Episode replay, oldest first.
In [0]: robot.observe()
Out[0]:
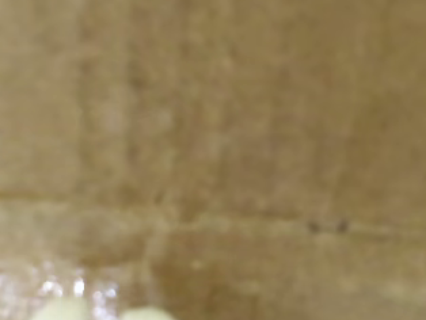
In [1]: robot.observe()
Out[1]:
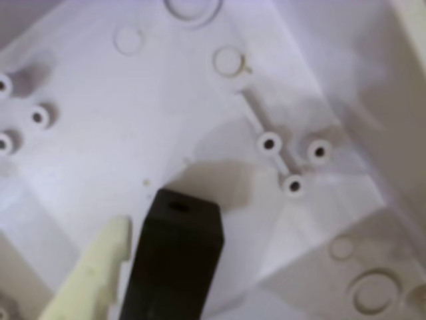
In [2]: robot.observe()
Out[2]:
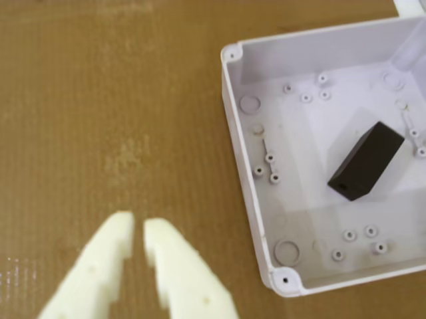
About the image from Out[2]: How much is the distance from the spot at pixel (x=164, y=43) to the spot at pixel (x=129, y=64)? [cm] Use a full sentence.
In the real scene, the spot at pixel (x=164, y=43) and the spot at pixel (x=129, y=64) are separated by 2.7 cm, point to point.
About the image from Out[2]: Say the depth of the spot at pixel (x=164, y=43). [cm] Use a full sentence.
The spot at pixel (x=164, y=43) has a depth from the camera of 36.4 cm.
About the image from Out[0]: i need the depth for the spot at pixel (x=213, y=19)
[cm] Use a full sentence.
The distance from the camera to the spot at pixel (x=213, y=19) is 7.9 cm.
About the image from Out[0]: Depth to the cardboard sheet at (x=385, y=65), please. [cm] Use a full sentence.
The camera sees the cardboard sheet at (x=385, y=65) at a depth of 8.1 cm.
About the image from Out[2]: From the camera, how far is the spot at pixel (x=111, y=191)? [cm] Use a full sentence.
Looking through the camera, the spot at pixel (x=111, y=191) is about 32.2 cm away.
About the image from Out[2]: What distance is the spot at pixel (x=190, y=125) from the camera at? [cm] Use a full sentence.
The spot at pixel (x=190, y=125) sits 34.0 cm from the camera.
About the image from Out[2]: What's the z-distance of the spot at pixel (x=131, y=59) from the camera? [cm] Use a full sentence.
Measured from the camera, the spot at pixel (x=131, y=59) is 35.9 cm away.
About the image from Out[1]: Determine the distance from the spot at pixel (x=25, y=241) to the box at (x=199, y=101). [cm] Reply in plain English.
Straight-line distance, the spot at pixel (x=25, y=241) to the box at (x=199, y=101): 6.6 cm.
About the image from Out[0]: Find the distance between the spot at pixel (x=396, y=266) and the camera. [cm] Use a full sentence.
The camera's distance to the spot at pixel (x=396, y=266) comes out to 8.7 cm.
